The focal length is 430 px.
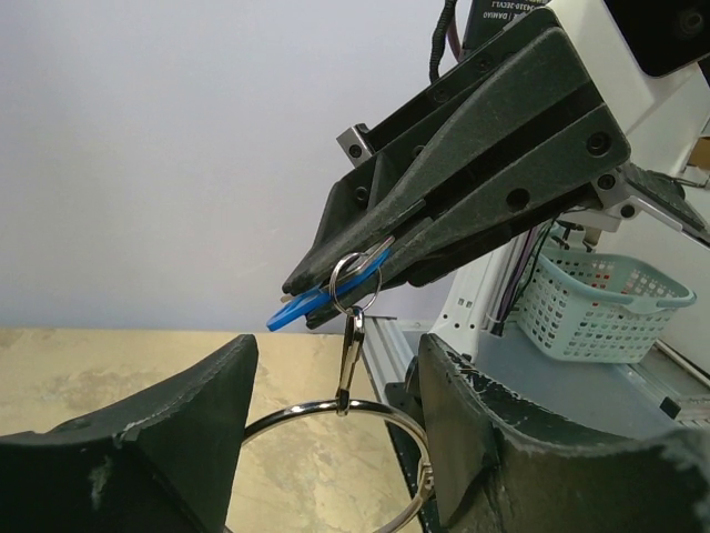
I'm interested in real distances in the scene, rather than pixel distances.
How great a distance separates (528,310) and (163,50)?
767 mm

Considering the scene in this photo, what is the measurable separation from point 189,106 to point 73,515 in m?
0.662

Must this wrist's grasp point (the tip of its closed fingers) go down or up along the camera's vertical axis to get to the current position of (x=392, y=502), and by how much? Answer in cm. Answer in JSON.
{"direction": "down", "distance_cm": 25.2}

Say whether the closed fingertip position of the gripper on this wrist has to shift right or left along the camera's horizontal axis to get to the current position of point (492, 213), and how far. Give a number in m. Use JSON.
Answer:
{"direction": "right", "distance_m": 0.051}

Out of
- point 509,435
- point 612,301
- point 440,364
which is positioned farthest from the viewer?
point 612,301

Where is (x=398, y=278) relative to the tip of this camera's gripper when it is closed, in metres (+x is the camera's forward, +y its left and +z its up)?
(0.033, -0.024, 0.022)

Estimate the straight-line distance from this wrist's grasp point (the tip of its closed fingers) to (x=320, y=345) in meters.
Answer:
0.630

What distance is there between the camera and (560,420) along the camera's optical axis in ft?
0.255

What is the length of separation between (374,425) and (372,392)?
0.226 feet

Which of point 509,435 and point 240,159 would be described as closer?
point 509,435

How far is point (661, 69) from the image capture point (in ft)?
0.486

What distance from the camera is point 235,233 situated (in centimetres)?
71.7

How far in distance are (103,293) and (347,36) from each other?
0.567 m

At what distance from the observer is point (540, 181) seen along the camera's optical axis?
0.460 feet

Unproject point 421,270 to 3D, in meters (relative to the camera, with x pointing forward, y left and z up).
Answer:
(0.188, -0.026, 0.000)

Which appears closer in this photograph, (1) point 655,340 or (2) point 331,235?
(2) point 331,235

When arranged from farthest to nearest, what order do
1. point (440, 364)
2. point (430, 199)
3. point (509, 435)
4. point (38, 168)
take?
point (38, 168)
point (430, 199)
point (440, 364)
point (509, 435)

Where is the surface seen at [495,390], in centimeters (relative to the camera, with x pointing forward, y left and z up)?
(9.4, -2.9, -2.6)

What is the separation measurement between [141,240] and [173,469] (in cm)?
69.5

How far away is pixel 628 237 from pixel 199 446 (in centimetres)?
224.0

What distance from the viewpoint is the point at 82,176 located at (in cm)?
63.3

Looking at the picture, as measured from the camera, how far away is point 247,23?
592mm

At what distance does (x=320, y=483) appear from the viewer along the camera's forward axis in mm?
517

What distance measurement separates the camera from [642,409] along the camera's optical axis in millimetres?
748

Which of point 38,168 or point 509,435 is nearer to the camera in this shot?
point 509,435

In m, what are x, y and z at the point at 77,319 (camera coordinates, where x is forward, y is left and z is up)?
(0.724, 0.480, -0.083)

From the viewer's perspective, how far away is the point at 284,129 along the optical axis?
2.170 feet
